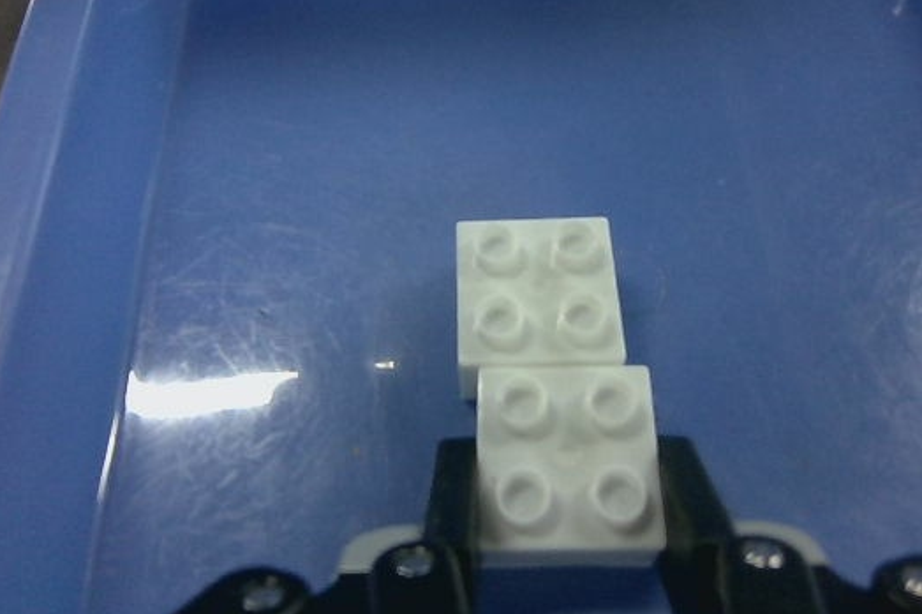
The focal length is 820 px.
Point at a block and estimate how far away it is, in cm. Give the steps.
Pixel: (568, 486)
Endpoints: (570, 368), (572, 565)
Size in pixels = sqrt((572 - 570)^2 + (565 - 368)^2) = 197 px
Real size: about 3.3 cm
Depth = focal length * real size / size in pixels = 820 * 3.3 / 197 = 13.7 cm
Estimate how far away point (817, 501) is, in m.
0.16
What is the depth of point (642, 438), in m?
0.14
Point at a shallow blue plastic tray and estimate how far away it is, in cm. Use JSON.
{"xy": [757, 36], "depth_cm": 23.0}
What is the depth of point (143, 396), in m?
0.17
